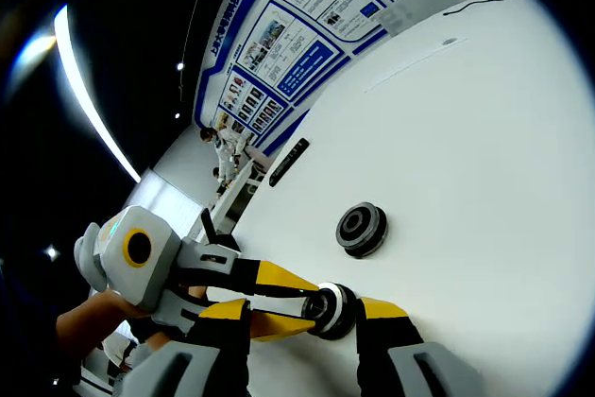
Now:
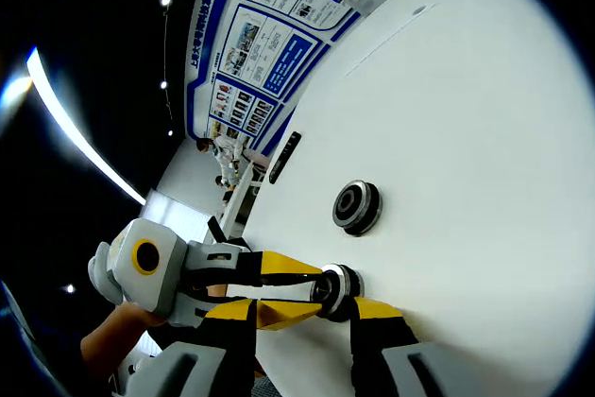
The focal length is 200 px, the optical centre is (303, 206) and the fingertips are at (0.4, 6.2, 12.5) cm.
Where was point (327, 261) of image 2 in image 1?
[324, 279]
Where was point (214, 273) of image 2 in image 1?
[206, 274]
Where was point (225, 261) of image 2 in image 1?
[219, 264]
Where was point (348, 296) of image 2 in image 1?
[344, 315]
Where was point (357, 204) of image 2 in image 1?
[364, 227]
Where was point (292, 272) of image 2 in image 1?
[288, 286]
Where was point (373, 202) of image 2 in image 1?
[380, 228]
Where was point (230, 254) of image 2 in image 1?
[226, 258]
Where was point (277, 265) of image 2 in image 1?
[273, 276]
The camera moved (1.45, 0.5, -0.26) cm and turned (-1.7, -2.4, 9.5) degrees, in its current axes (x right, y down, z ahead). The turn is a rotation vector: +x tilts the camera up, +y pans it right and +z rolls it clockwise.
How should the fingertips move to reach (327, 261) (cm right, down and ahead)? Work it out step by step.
Match in image 1: (324, 279)
Lens distortion: too large to triangulate
Estimated depth ≈ 18.3 cm
Right of the camera ≈ 2.3 cm
Down from the camera ≈ 5.2 cm
From the fingertips = (right, down, depth) - fingertips = (2.3, 5.2, 18.3) - (0.4, 6.2, 12.5) = (1.9, -1.0, 5.8) cm
Between the fingers? no
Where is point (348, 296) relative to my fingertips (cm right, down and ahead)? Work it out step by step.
Match in image 1: (344, 315)
Lens distortion: too large to triangulate
Estimated depth ≈ 12.1 cm
Right of the camera ≈ 3.0 cm
Down from the camera ≈ 5.9 cm
From the fingertips = (right, down, depth) - fingertips = (3.0, 5.9, 12.1) - (0.4, 6.2, 12.5) = (2.6, -0.3, -0.4) cm
Between the fingers? maybe
